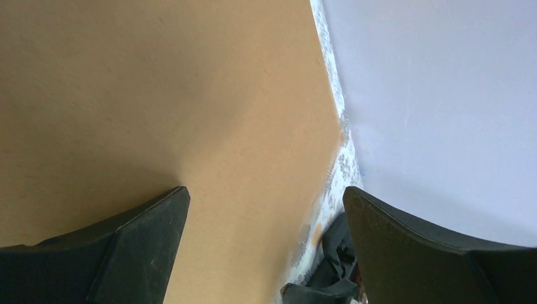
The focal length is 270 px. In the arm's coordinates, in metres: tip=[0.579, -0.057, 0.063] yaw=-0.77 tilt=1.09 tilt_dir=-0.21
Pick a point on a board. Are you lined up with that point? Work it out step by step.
Board: at (158, 94)
Spot straight below the gripper: (206, 171)
Gap right in the picture ≈ -0.027 m
Gap up in the picture ≈ 0.051 m
Picture right, in the arm's axes = (cos(yaw), sin(yaw)) = (cos(-0.77), sin(-0.77)) = (0.718, -0.696)
Picture up, in the arm's axes = (-sin(yaw), cos(yaw)) = (0.696, 0.718)
Move = gap right × picture right + gap up × picture up = -0.027 × (0.718, -0.696) + 0.051 × (0.696, 0.718) = (0.016, 0.055) m
Target = tip + move = (0.579, -0.057) + (0.016, 0.055) = (0.595, -0.002) m
Distance to move = √(0.016² + 0.055²) = 0.057 m
Lined up (within 0.02 m)? 0.057 ≥ 0.02, so no
